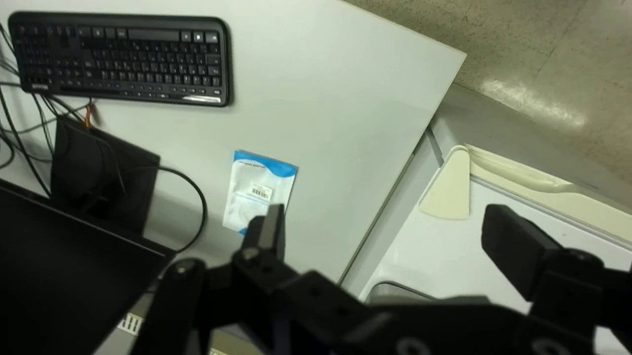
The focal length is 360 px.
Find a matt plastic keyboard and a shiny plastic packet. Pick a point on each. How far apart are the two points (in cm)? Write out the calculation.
Matt plastic keyboard: at (121, 61), depth: about 71.1 cm
Shiny plastic packet: at (259, 193), depth: about 79.1 cm
Gap in the image plane: about 36.8 cm
Depth gap = 79.1 - 71.1 = 8.0 cm
Distance = sqrt(gap in the image plane^2 + depth gap^2) = sqrt(36.8^2 + 8.0^2) = 37.7 cm
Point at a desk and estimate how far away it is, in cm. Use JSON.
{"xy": [345, 147], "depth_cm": 71.9}
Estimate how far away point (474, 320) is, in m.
0.091
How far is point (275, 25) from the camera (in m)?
0.650
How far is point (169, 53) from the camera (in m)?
0.688
